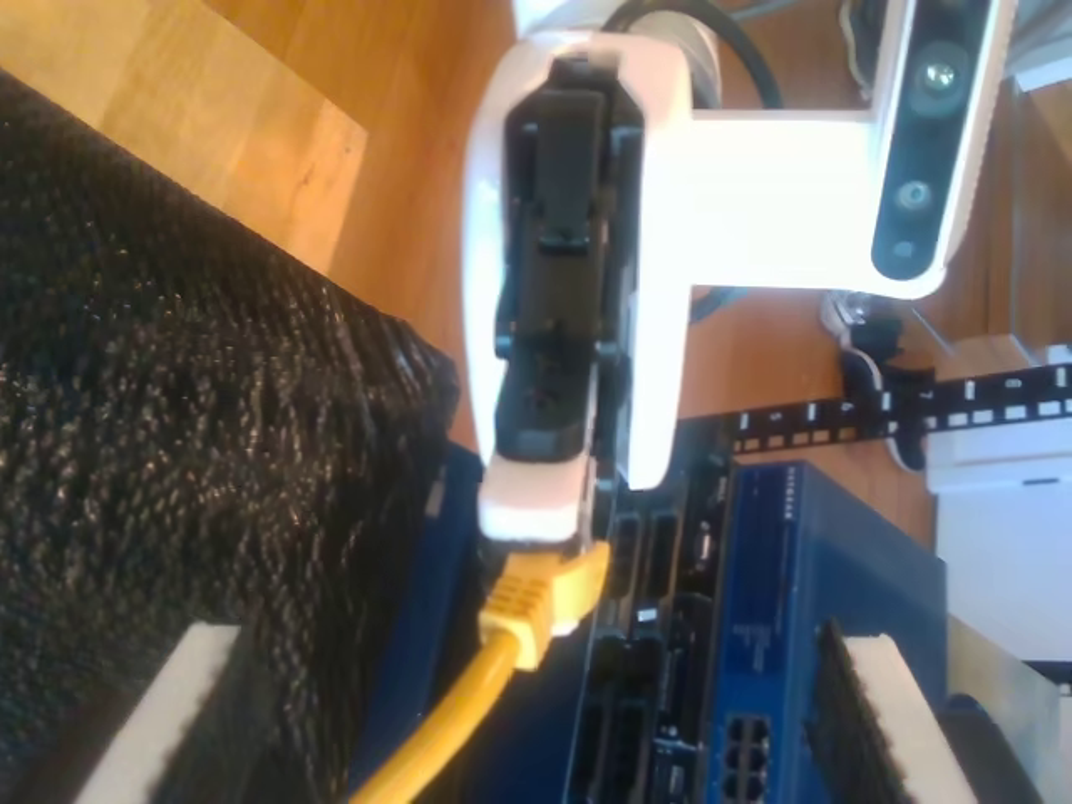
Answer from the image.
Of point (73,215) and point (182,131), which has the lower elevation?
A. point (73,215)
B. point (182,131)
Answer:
B
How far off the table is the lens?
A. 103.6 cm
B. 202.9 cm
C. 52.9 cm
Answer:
C
